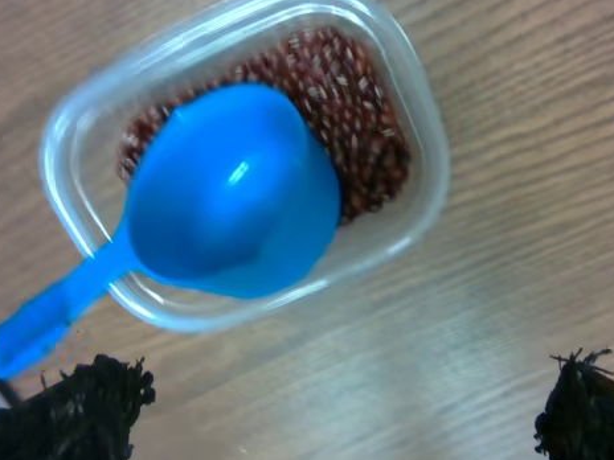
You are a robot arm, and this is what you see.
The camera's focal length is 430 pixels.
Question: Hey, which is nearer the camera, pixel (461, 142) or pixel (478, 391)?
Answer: pixel (461, 142)

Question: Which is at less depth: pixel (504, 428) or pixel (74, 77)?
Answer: pixel (74, 77)

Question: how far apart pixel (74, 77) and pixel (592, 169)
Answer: 11.6 inches

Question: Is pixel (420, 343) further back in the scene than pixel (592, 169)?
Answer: yes

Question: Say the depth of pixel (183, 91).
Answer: 8.1 inches

